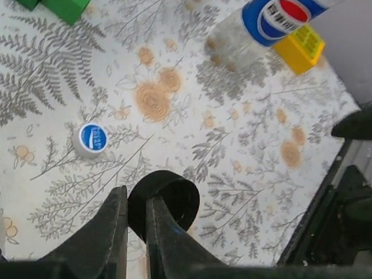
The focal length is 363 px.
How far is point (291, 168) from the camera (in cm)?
48.1
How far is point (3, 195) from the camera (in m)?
0.29
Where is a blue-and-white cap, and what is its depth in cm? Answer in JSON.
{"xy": [94, 138], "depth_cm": 32.5}
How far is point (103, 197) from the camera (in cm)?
33.0
